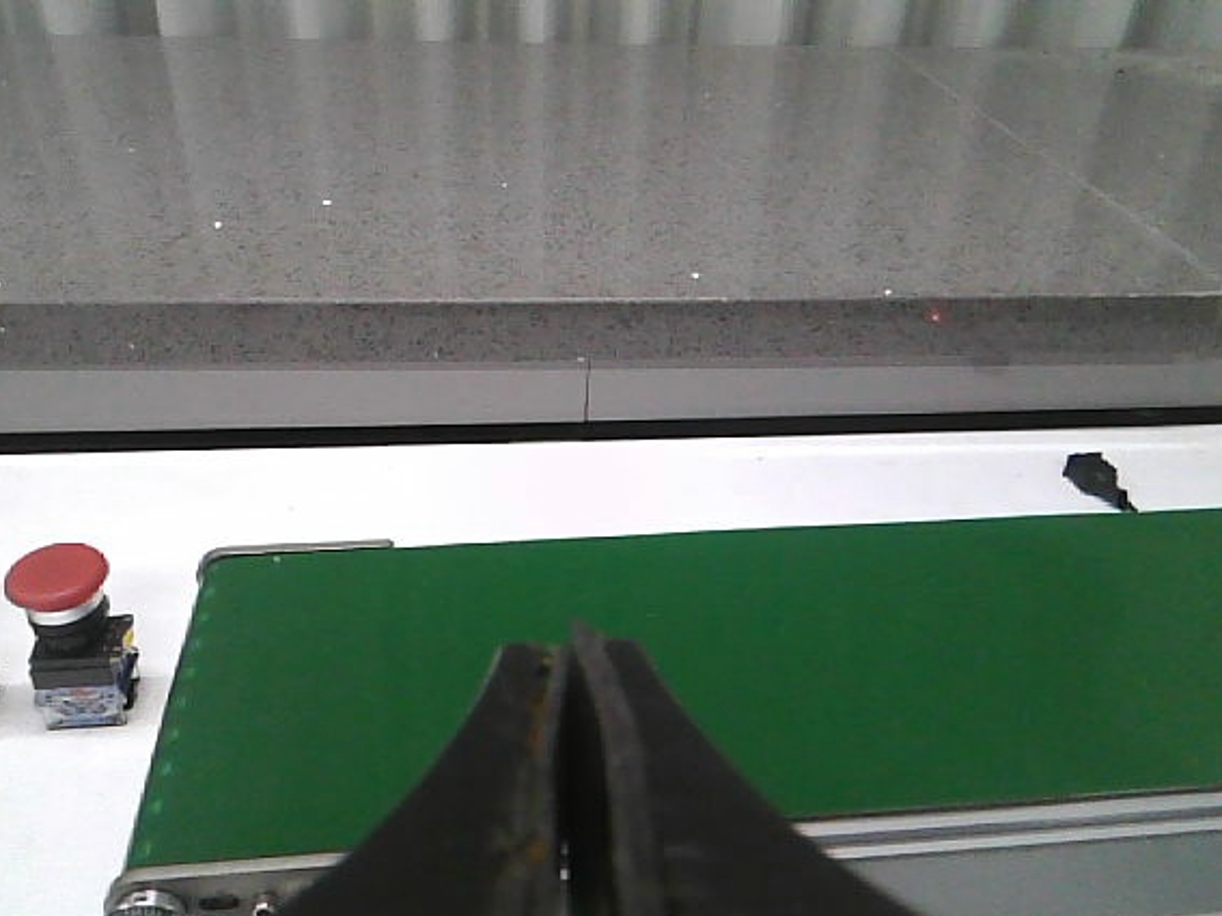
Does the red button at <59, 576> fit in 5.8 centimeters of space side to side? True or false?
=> True.
